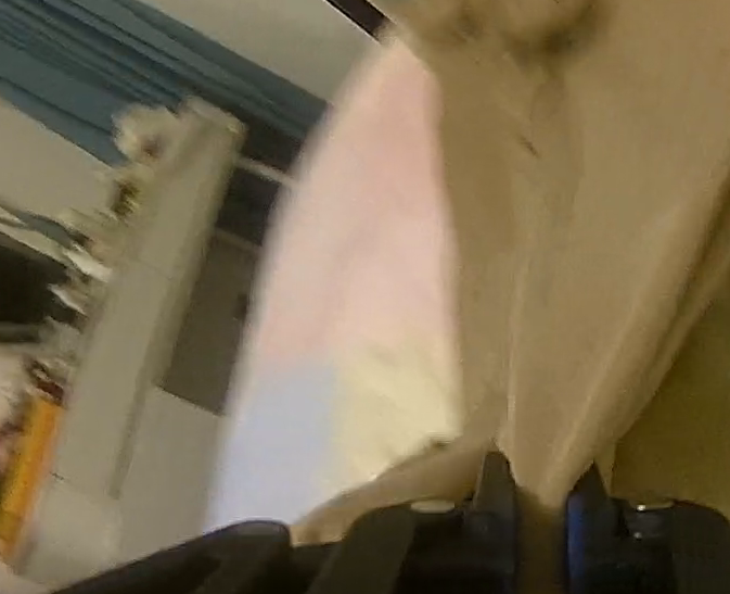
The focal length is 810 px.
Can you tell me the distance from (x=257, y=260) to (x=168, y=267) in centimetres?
60.1

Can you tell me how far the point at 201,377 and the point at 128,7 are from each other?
95.6cm

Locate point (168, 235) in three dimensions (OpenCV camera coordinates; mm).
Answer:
(-433, -132, 1727)

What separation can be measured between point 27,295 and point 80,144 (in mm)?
537

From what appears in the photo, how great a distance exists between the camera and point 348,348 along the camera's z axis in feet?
1.864

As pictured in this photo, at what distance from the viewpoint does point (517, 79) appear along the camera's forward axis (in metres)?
0.447

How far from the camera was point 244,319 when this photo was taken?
2.153 m

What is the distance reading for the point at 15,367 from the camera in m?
1.745

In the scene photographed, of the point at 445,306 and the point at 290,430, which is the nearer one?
the point at 445,306

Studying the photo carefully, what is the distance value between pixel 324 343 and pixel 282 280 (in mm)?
169

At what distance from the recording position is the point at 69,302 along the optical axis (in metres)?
1.823

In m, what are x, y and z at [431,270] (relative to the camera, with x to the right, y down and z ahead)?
(0.041, -0.016, 0.505)

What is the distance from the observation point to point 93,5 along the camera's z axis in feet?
6.292

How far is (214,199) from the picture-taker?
6.099 ft

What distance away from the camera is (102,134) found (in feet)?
7.043

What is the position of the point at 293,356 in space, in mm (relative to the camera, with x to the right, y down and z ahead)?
(-59, 48, 655)

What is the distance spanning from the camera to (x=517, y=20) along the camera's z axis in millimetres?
453

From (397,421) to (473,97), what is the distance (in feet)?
0.674

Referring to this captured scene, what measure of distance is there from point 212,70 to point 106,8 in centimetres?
33.2
